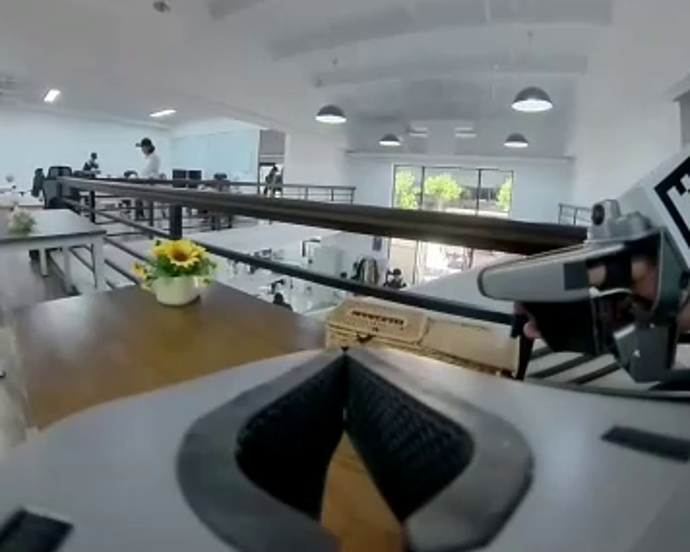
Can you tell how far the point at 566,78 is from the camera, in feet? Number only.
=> 11.8
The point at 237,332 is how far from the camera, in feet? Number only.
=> 2.2
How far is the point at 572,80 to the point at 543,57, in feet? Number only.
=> 2.8
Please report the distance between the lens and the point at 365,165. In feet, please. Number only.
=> 18.6
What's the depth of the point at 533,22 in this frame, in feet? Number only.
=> 8.6
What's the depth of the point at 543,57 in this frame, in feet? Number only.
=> 10.9
